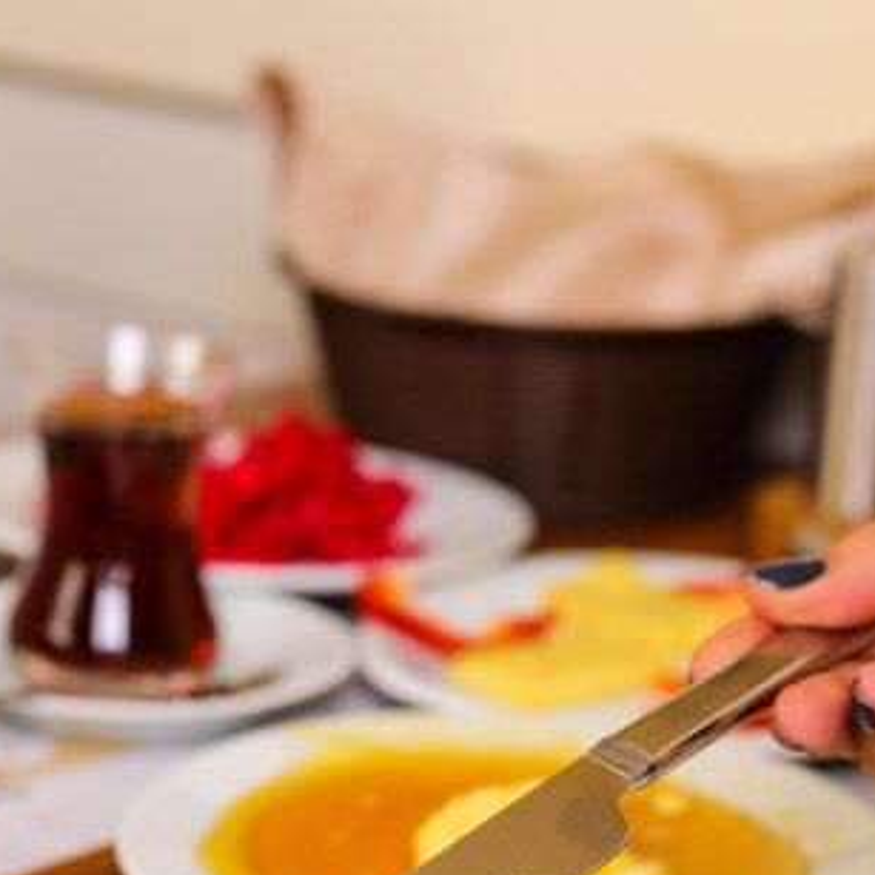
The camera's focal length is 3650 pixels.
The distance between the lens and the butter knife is 782 mm.
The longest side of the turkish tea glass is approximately 103 mm.
